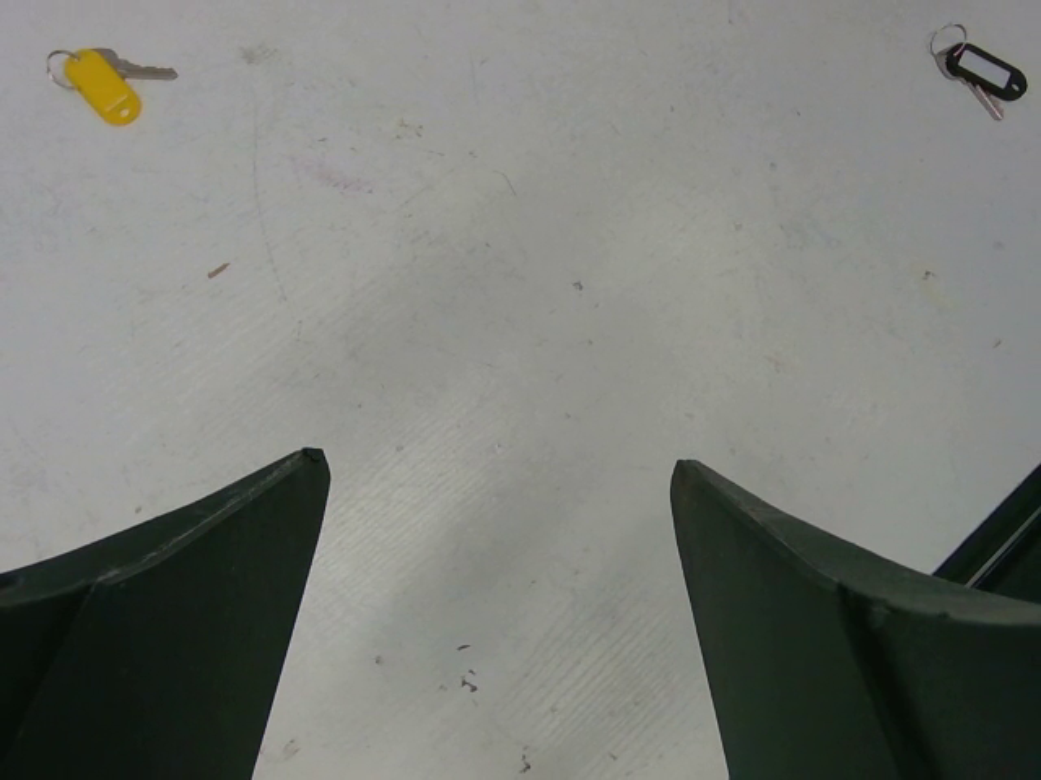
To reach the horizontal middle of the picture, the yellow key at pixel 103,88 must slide right.
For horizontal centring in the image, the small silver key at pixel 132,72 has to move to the right.
